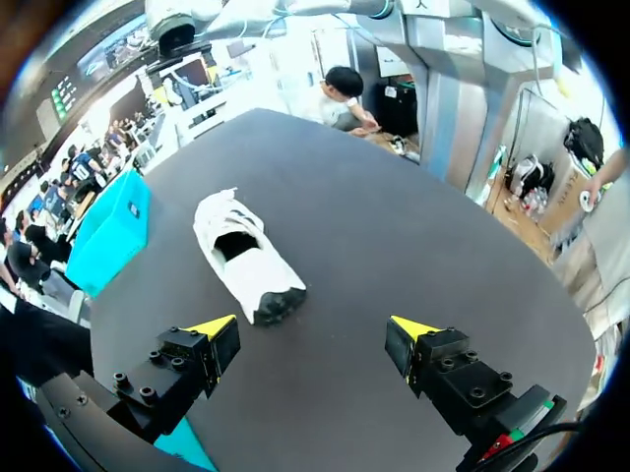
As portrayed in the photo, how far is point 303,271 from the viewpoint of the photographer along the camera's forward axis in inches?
12.16

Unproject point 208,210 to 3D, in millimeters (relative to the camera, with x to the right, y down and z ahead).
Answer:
(-179, -51, 321)

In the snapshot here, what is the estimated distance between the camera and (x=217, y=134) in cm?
80.3

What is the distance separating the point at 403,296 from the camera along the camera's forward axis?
258 mm

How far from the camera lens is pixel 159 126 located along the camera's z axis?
8.475 ft

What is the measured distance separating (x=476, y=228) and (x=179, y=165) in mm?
973

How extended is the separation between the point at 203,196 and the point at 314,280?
1.292ft

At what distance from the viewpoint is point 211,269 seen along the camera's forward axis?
340 millimetres

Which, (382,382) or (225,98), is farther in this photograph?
(225,98)

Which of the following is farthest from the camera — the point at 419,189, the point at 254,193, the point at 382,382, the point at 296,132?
the point at 296,132

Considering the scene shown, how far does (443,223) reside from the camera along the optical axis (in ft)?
1.031

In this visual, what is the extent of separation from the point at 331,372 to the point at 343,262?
0.159 metres

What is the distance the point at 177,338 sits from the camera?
2.44 inches

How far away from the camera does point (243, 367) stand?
0.764ft

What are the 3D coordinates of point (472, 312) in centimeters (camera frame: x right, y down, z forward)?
(22.3, 10.1, 21.8)

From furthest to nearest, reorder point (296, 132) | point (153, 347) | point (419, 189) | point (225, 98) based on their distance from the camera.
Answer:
point (225, 98), point (296, 132), point (419, 189), point (153, 347)

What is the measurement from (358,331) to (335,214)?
0.672 feet

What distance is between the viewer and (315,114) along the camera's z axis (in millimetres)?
1285

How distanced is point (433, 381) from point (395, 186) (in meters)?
0.391

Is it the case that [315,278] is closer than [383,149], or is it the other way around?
[315,278]

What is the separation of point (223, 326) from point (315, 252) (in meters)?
0.247

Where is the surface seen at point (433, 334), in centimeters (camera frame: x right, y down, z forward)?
(4.9, 3.9, 6.9)
